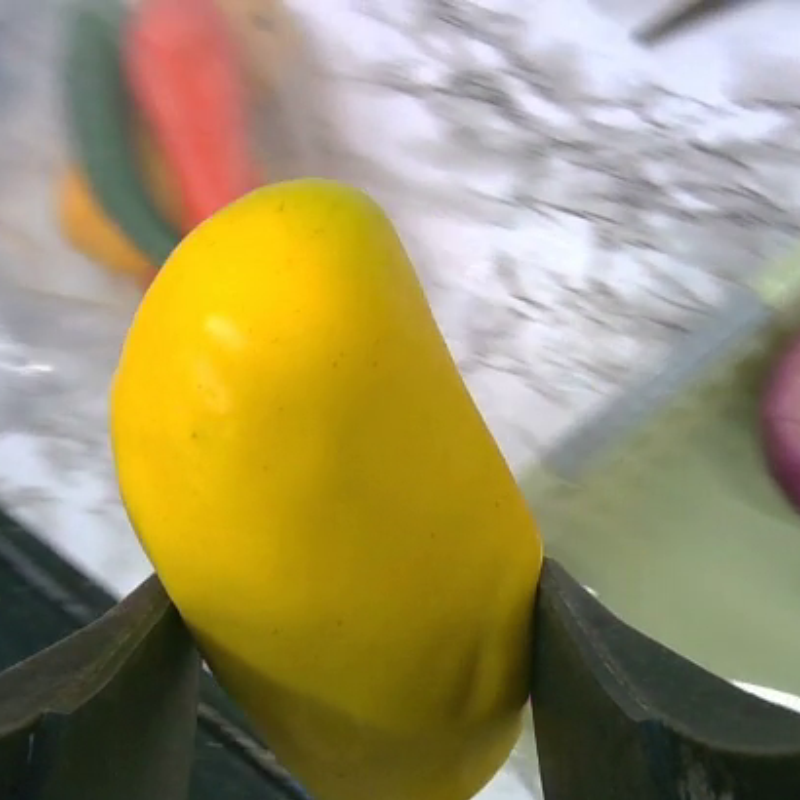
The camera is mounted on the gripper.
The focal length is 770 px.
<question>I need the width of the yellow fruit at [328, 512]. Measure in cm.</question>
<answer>5.4</answer>
